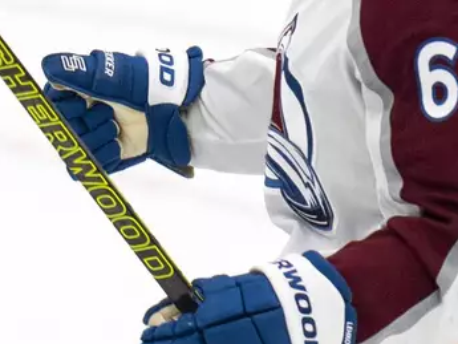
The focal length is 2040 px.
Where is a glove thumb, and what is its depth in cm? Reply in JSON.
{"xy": [101, 76], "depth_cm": 307.8}
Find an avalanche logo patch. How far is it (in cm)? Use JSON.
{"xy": [295, 145], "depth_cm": 273.9}
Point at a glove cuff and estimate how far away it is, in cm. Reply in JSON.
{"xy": [315, 312], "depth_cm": 247.2}
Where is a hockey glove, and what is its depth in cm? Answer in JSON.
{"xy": [258, 328], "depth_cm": 245.7}
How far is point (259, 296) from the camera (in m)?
2.465
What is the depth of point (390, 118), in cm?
250.5
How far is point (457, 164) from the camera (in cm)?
245.2
